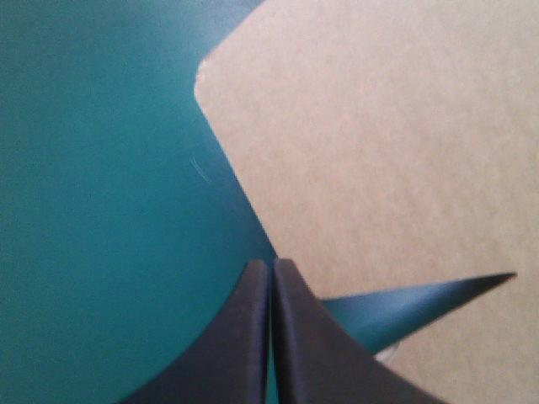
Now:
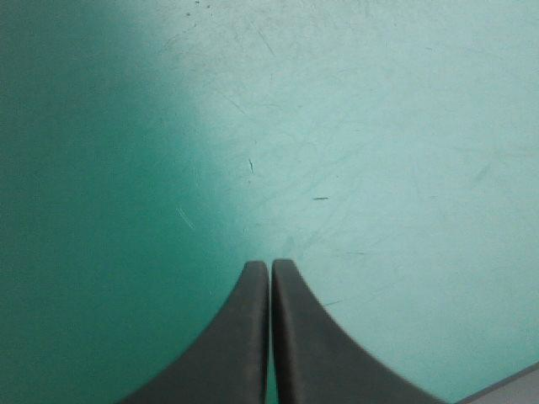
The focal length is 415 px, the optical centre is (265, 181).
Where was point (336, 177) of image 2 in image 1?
[358, 128]
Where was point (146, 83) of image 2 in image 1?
[151, 17]
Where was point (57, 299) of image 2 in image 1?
[74, 249]
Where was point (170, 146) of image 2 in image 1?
[181, 91]
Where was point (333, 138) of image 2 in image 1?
[357, 84]
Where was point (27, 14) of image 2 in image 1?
out of view
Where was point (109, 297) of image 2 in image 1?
[126, 249]
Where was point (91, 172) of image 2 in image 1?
[98, 119]
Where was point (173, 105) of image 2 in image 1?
[182, 44]
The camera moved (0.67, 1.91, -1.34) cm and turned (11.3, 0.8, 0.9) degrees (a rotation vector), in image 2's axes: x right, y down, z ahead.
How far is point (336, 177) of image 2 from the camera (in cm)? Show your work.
In image 1: (358, 128)
Lens distortion: small
With the camera's turn undone = (358, 128) rotated by (-11.3, -0.8, -0.9) degrees = (351, 209)
Parallax in y = 209 − 177 = 32 px
Pixels from centre = 209 − 181 = 28 px
Depth = (focal length × move down − pixels from centre × move ahead) ÷ parallax = (415 × 1.91 − 28 × (-1.34)) ÷ 32 = (792.65 − (-37.52)) ÷ 32 = 830.17 ÷ 32 = 25.9 cm
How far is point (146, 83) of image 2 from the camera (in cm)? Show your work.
In image 1: (151, 17)
Lens distortion: small
With the camera's turn undone = (151, 17) rotated by (-11.3, -0.8, -0.9) degrees = (149, 107)
Parallax in y = 107 − 83 = 24 px
Pixels from centre = 107 − 181 = -74 px
Depth = (focal length × move down − pixels from centre × move ahead) ÷ parallax = (415 × 1.91 − (-74) × (-1.34)) ÷ 24 = (792.65 − 99.16) ÷ 24 = 693.49 ÷ 24 = 28.9 cm
